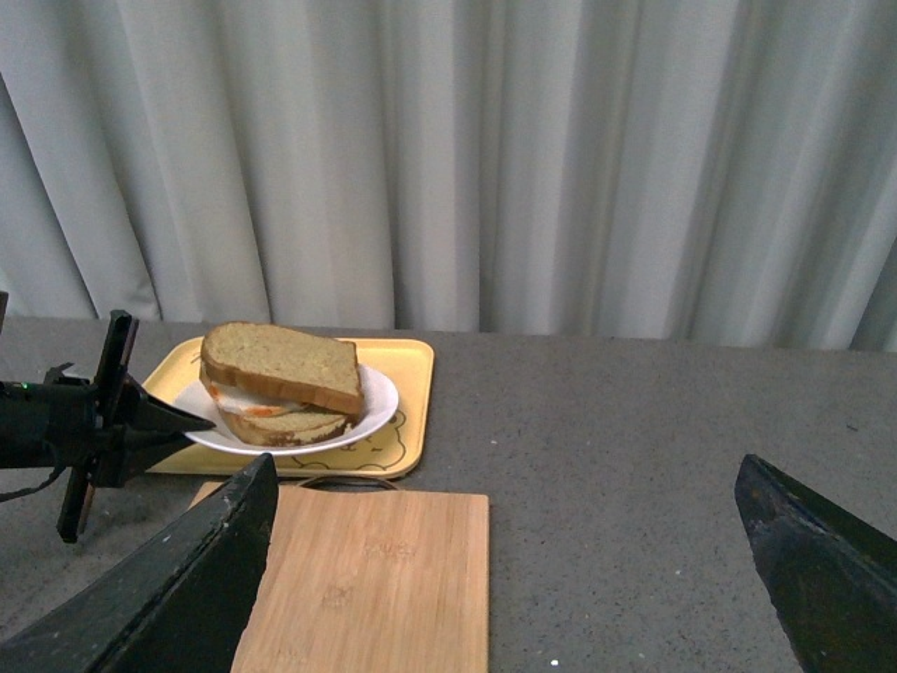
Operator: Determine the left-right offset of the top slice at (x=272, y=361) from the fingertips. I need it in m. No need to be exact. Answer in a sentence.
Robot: The side-to-side move that centers the gripper on the top slice at (x=272, y=361) is 0.17 m to the left.
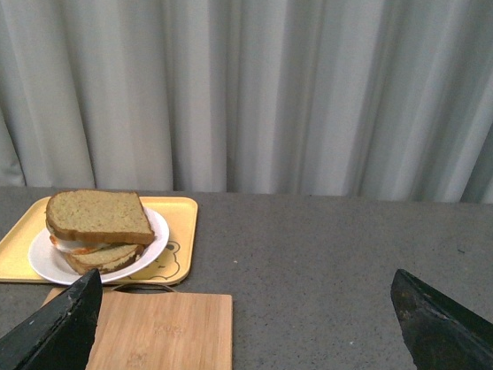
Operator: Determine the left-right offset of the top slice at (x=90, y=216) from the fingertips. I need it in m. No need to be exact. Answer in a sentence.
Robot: The side-to-side move that centers the gripper on the top slice at (x=90, y=216) is 0.18 m to the left.
